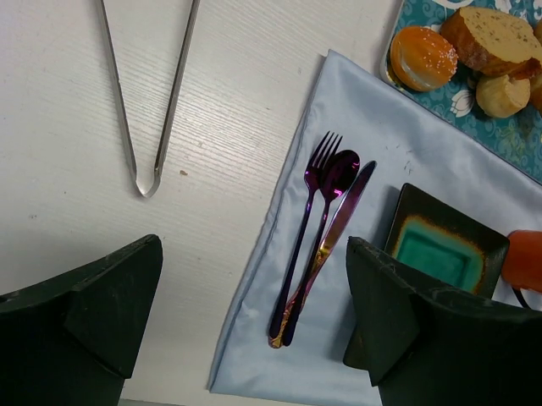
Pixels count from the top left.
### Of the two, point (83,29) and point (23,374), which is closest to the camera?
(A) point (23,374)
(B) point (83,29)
(A)

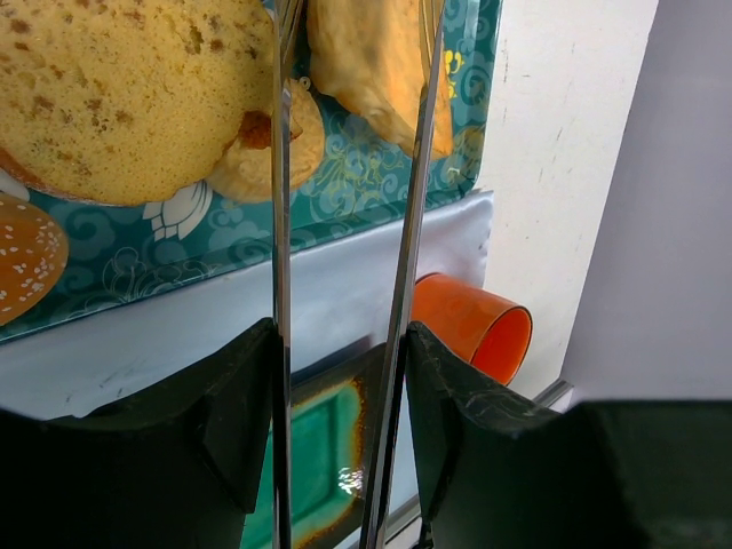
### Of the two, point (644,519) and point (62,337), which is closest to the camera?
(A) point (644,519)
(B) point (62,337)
(A)

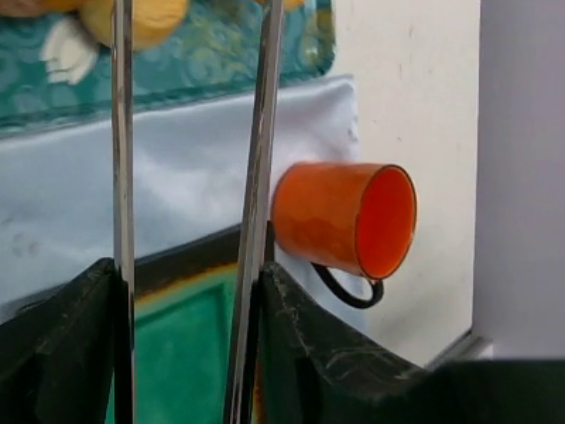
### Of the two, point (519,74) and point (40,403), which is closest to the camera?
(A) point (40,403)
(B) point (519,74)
(A)

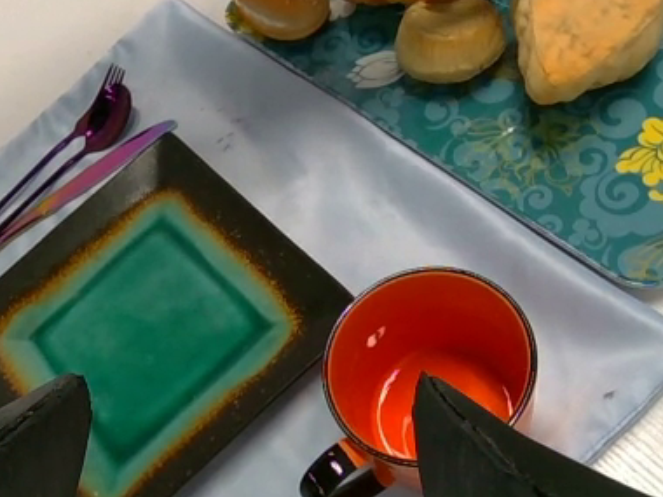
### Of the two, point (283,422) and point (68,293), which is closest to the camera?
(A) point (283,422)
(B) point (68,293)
(A)

